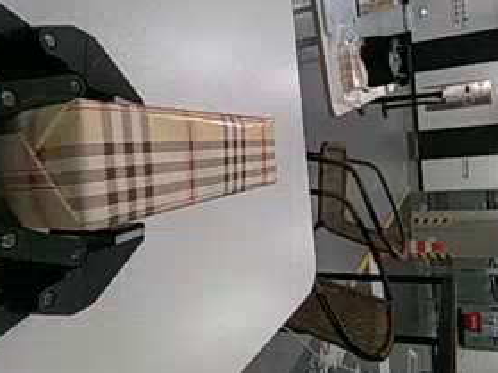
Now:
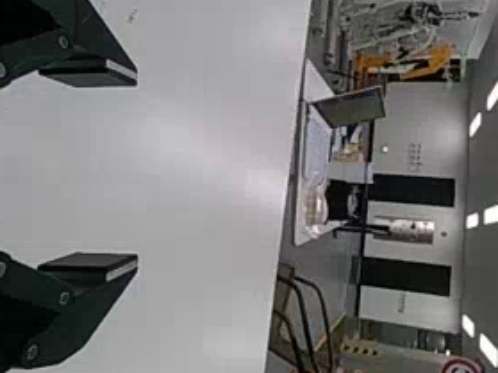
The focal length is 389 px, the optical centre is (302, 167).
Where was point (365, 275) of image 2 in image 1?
[423, 149]
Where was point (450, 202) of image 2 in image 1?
out of view
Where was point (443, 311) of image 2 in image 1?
out of view
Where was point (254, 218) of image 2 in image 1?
[245, 57]
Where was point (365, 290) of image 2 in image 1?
[426, 163]
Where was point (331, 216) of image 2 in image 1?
[372, 82]
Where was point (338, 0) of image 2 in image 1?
out of view
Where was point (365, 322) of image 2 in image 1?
[430, 194]
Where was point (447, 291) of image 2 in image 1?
out of view
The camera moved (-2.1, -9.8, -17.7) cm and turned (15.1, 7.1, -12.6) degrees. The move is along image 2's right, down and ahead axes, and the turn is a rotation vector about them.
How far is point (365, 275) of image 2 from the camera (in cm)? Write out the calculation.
Same point in image 1: (423, 149)
Lens distortion: small
Without the rotation = (423, 149) rotated by (-15.1, -7.1, 12.6) degrees = (365, 273)
Disparity in y = 273 − 275 = -2 px, too small to triangulate
Depth ≈ 962.3 cm
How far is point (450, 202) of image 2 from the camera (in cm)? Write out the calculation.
Same point in image 1: out of view, so can't triangulate
Depth ≈ 903.0 cm
